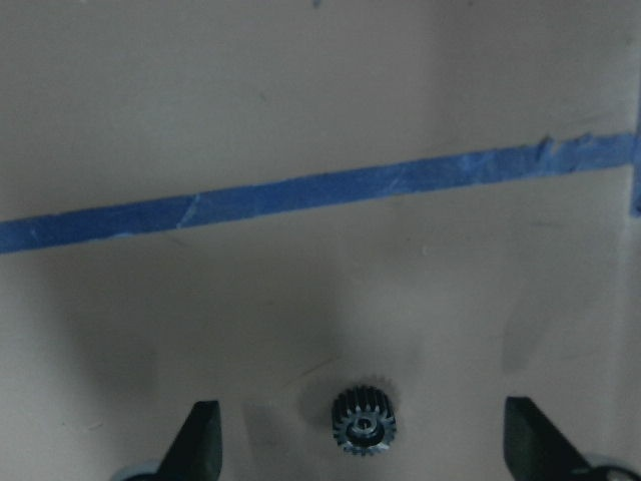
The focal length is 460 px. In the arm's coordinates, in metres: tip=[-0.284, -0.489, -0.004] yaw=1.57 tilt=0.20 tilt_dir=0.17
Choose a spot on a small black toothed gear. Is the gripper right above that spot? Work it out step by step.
Small black toothed gear: pixel (364, 421)
Where the gripper would land: (359, 408)
Gap right in the picture ≈ 0.002 m
Gap up in the picture ≈ -0.004 m
Picture right, in the arm's axes = (cos(yaw), sin(yaw)) = (cos(1.57), sin(1.57)) = (0.001, 1.000)
Picture up, in the arm's axes = (-sin(yaw), cos(yaw)) = (-1.000, 0.001)
Move = gap right × picture right + gap up × picture up = 0.002 × (0.001, 1.000) + (-0.004) × (-1.000, 0.001) = (0.004, 0.002) m
New position = tip + move = (-0.284, -0.489) + (0.004, 0.002) = (-0.280, -0.487) m
Length of the move = √(0.004² + 0.002²) = 0.004 m
Lined up (within 0.02 m)? 0.004 < 0.02, so yes
